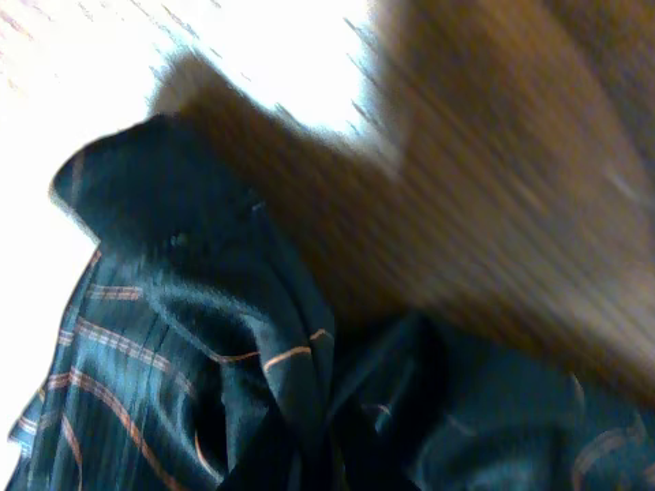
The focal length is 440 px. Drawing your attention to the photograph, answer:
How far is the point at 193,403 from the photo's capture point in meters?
0.103

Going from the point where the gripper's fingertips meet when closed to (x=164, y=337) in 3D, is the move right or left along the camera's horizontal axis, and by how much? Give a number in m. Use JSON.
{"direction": "left", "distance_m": 0.033}

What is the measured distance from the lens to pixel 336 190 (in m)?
0.075

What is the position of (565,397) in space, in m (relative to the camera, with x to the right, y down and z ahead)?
(0.048, 0.031, 0.091)

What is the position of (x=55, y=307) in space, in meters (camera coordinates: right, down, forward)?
(-0.073, 0.017, 0.116)

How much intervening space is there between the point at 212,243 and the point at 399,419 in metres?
0.055

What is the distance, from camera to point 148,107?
72 millimetres

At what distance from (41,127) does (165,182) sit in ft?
0.094

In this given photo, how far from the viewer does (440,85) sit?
2.38 inches

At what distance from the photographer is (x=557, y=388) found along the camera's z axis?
0.090m

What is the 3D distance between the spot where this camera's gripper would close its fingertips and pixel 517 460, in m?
0.047

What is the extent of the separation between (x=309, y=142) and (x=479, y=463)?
0.260 ft

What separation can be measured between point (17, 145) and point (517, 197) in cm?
9.1

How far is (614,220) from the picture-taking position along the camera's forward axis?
0.221 ft

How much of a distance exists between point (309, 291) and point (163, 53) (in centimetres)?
4.7

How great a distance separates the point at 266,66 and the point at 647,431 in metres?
0.103

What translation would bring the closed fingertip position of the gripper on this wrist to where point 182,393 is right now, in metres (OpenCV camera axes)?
(-0.031, 0.001, 0.008)

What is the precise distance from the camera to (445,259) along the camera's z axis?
0.079 metres

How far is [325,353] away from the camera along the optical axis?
0.084m

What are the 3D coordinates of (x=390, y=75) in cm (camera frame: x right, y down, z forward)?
(0.9, -2.3, 6.1)

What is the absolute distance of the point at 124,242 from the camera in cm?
7.7

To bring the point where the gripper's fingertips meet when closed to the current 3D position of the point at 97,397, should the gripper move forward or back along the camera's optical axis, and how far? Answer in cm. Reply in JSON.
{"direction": "forward", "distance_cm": 2.2}
